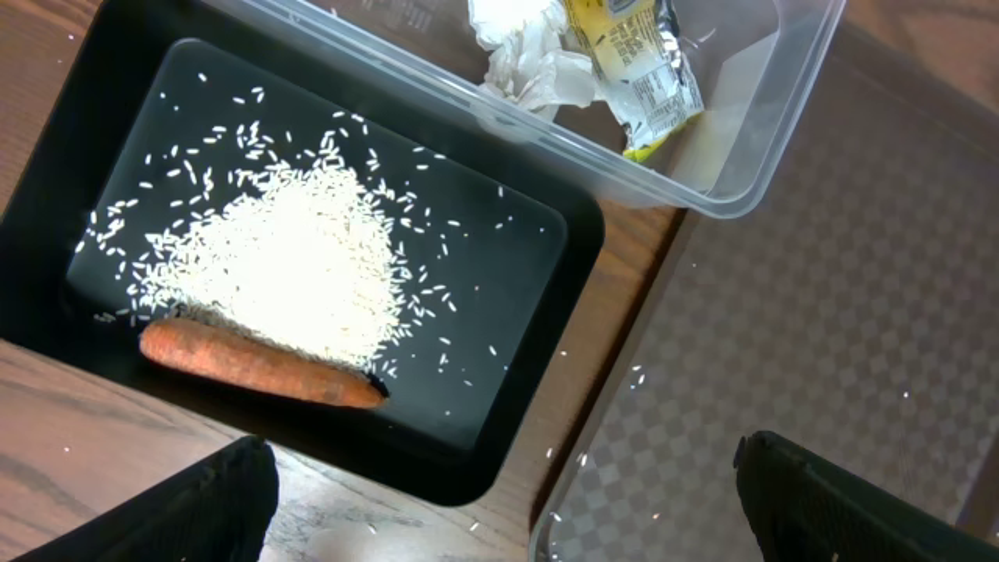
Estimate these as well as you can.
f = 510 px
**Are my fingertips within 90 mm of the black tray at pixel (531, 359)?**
No

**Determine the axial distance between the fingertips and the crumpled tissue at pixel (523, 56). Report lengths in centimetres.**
21.6 cm

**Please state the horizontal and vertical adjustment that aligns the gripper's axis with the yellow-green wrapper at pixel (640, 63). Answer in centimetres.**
Right: 7.7 cm, up: 5.8 cm

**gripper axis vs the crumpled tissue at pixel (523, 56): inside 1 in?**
No

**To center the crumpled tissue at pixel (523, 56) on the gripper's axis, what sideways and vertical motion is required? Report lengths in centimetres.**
Right: 1.1 cm, up: 6.2 cm

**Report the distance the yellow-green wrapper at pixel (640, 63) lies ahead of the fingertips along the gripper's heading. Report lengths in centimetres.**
23.6 cm

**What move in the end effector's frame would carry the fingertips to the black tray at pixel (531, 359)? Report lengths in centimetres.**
Right: 1.7 cm, down: 10.2 cm, forward: 18.0 cm

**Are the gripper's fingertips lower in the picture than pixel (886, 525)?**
No

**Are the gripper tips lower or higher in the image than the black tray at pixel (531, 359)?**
Lower

